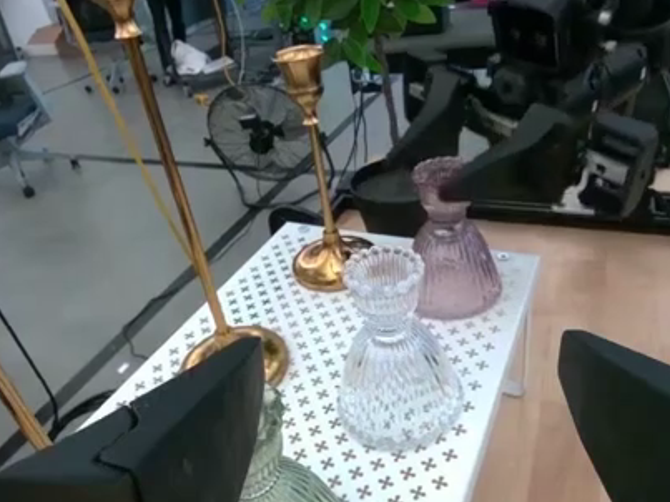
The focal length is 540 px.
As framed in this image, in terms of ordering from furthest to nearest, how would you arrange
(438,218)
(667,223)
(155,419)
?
1. (667,223)
2. (438,218)
3. (155,419)

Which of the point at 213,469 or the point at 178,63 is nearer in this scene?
the point at 213,469

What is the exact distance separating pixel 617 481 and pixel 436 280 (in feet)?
0.834

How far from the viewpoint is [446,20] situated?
3.276 ft

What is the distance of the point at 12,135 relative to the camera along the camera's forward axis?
10.227 feet

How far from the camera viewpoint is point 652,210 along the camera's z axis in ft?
2.011

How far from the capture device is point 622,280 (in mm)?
553

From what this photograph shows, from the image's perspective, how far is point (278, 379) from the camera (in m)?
0.318

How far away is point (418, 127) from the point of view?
33.4cm

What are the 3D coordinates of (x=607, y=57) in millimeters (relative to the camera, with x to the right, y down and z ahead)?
(173, -123, 333)

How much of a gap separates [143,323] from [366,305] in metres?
1.945

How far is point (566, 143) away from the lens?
291 mm

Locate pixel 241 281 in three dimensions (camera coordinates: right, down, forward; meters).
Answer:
(-0.070, 0.023, 0.411)

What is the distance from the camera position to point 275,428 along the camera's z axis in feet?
0.631

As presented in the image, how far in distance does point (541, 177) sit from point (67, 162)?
3.763 metres

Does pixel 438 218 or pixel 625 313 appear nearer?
pixel 438 218

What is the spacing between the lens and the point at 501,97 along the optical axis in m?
0.337

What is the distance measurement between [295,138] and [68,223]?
1.261m

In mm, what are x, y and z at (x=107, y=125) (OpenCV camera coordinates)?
(-1676, -925, 4045)

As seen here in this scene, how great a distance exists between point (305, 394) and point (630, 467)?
9.48 inches

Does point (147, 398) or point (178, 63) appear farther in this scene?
point (178, 63)

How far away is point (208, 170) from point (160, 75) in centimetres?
208.6

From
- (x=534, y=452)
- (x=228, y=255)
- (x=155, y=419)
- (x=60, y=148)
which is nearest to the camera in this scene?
(x=155, y=419)
